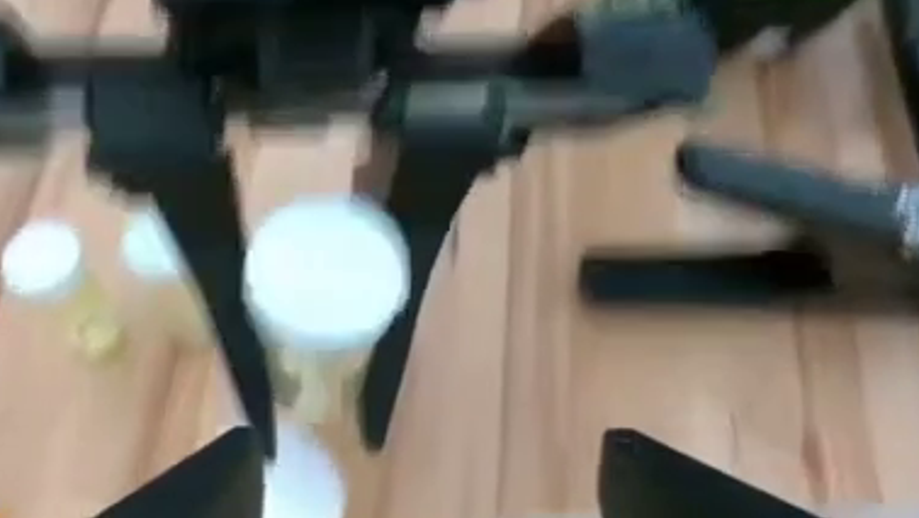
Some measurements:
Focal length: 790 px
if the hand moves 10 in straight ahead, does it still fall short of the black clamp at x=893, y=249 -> No.
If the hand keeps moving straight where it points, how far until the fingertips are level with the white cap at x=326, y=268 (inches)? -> ~1.1 in.
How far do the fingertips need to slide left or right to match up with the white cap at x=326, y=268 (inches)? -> Left 0.7 in.
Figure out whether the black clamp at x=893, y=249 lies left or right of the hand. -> Right.
